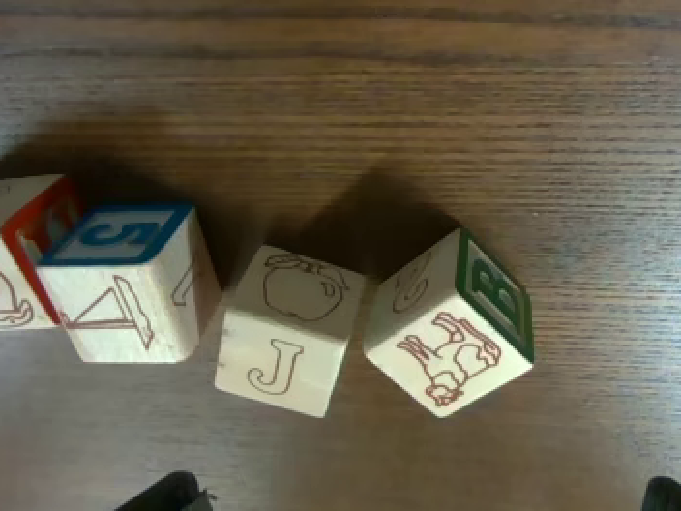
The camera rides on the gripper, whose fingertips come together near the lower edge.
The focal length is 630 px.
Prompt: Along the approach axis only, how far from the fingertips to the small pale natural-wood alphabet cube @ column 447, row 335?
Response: 55 mm more.

